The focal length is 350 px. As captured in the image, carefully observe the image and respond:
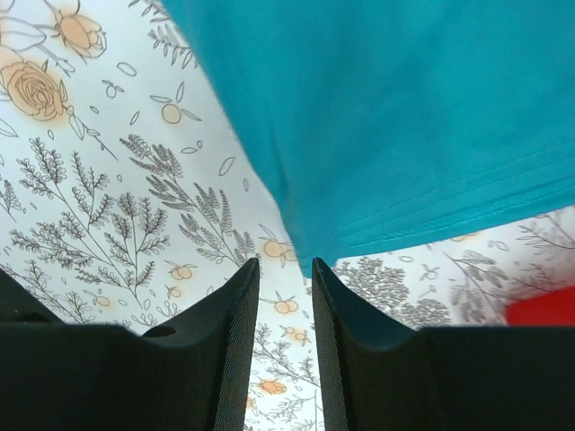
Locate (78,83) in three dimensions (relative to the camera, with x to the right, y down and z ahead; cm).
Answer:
(-9.5, -6.2, 15.9)

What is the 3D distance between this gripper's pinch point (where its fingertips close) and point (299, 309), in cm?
8.8

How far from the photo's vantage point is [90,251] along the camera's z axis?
21.6cm

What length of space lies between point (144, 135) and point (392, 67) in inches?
4.62

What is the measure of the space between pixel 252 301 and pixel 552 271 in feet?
0.580

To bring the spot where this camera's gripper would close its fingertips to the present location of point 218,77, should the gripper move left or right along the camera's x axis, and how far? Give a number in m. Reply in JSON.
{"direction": "left", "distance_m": 0.029}

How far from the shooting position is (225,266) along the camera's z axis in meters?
0.212

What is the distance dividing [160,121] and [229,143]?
0.034m

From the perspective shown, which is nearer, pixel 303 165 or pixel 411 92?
pixel 411 92

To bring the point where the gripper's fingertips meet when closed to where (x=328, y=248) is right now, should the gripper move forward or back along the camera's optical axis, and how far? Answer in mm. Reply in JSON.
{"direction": "forward", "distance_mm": 48}

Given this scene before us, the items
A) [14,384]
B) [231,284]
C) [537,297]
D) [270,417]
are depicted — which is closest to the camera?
[14,384]

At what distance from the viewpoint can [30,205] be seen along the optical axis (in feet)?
0.655

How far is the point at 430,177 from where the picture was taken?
0.169 metres

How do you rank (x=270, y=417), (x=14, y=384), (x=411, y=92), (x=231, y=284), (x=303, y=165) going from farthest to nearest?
(x=270, y=417)
(x=303, y=165)
(x=411, y=92)
(x=231, y=284)
(x=14, y=384)

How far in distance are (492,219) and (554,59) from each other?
0.075 m

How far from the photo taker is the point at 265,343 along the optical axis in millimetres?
250

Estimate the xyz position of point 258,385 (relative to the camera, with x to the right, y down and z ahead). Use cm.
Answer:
(-2.4, 13.2, 28.0)

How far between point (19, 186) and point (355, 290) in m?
0.200

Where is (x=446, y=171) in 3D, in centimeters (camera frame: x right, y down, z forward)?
(7.5, -2.3, 16.7)

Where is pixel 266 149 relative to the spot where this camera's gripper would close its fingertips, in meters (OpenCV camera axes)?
(-0.009, -0.053, 0.019)

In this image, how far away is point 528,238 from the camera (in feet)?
0.604

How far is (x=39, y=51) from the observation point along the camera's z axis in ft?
0.501

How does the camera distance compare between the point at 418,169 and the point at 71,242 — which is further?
the point at 71,242

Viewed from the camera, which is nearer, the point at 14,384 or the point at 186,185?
the point at 14,384

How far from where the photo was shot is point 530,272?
0.643 feet

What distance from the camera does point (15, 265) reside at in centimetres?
22.7

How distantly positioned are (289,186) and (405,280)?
91 mm
